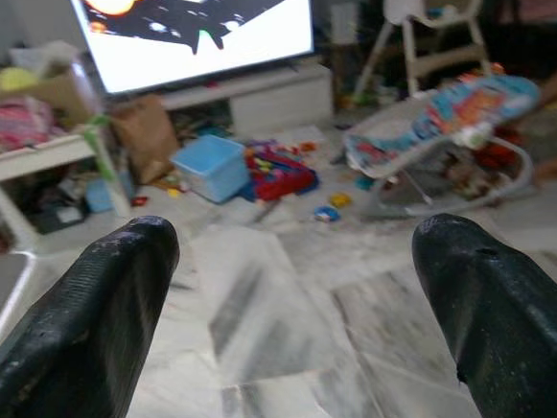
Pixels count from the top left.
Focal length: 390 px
Checking the surface at (243, 364) against the surface at (417, 156), the one with less depth is the surface at (243, 364).
The picture puts the surface at (351, 266) at a depth of 49.4 inches.
In the real scene, the surface at (451, 220) and the surface at (325, 303) are separated by 42.6 inches, point to point.
As far as I can tell, the surface at (325, 303) is 44.9 inches from the camera.
The camera is separated from the surface at (382, 354) by 38.9 inches.
Of the surface at (492, 102) and the surface at (451, 220), the camera is farther from the surface at (492, 102).
The straight-line distance between the surface at (492, 102) and the surface at (351, 266) is 32.5 inches.
